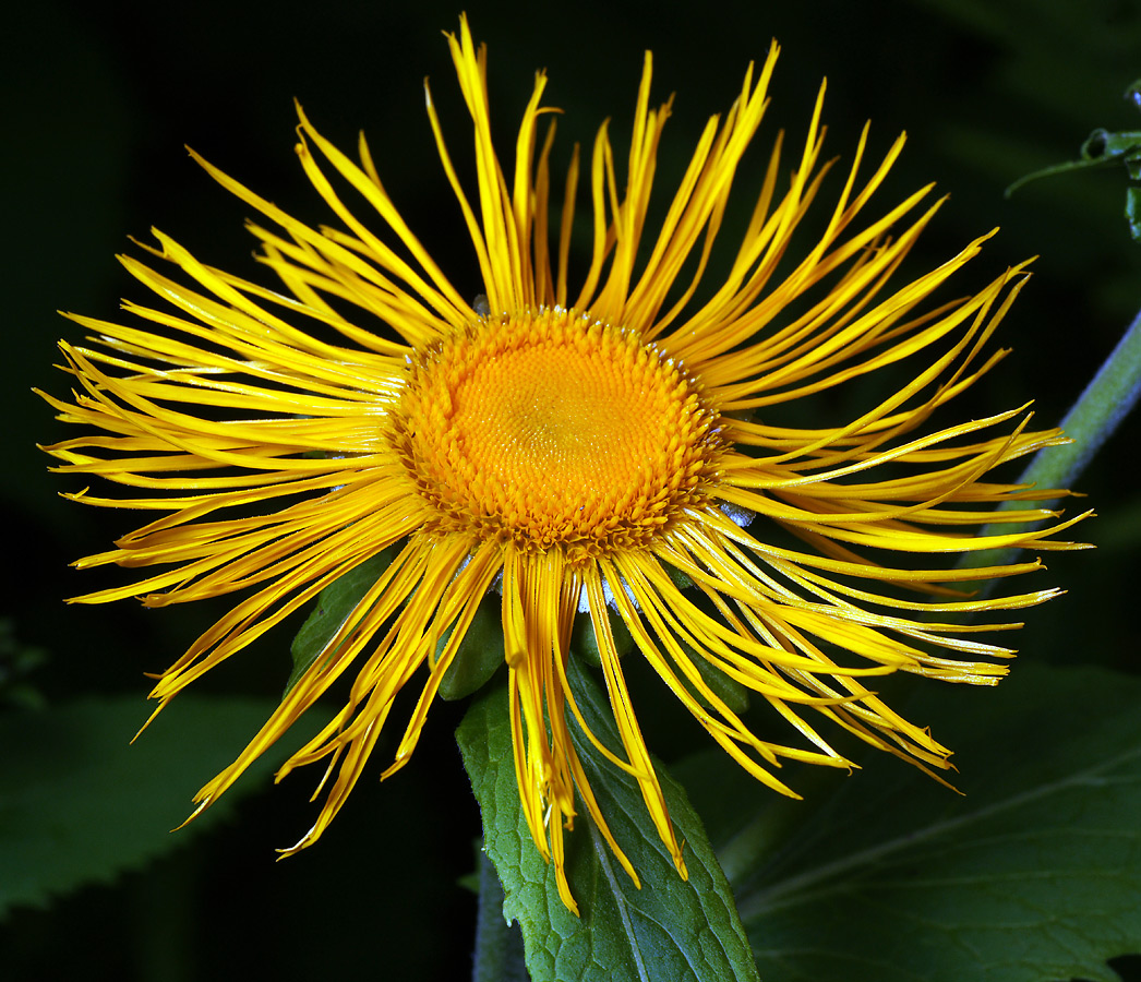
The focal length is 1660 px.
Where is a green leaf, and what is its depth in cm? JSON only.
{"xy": [335, 611], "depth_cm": 12.4}
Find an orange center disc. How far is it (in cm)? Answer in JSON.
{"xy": [554, 434], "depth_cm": 13.2}
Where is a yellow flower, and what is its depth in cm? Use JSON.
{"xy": [572, 452], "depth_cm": 13.2}
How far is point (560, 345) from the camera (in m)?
0.141
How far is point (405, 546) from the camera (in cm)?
12.9
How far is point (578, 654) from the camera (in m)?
0.125
